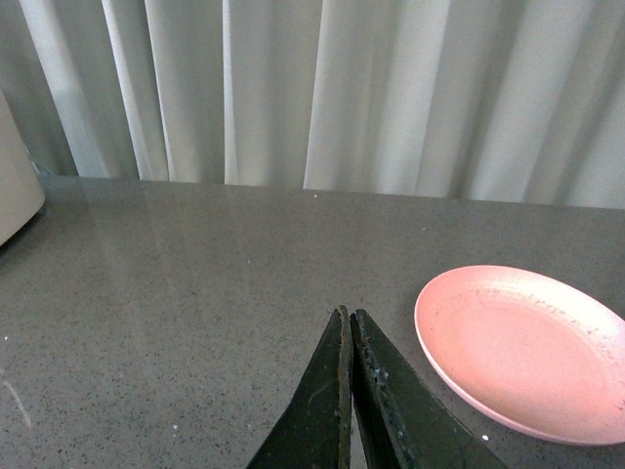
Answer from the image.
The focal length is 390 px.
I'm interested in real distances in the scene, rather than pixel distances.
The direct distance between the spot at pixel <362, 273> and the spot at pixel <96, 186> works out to 57.5 centimeters.
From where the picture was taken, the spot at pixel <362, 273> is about 51.8 centimeters away.
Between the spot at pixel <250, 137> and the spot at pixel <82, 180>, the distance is 37.8 centimeters.
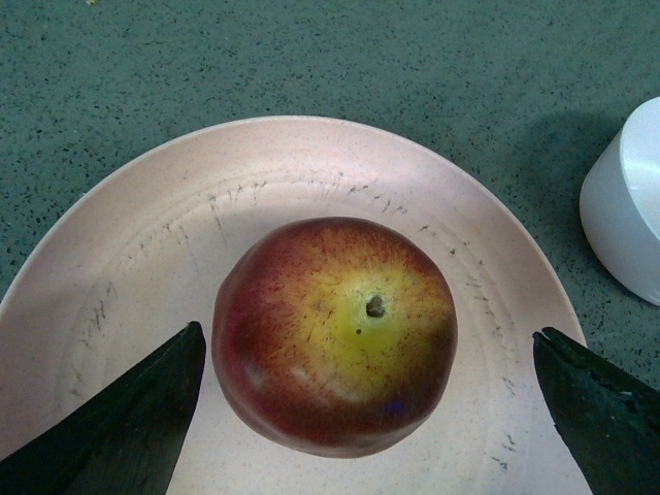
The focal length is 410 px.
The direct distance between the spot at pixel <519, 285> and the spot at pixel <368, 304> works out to 10.6 centimeters.
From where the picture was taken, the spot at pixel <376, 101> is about 24.5 centimeters away.
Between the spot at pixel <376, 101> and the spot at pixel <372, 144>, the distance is 6.0 centimeters.
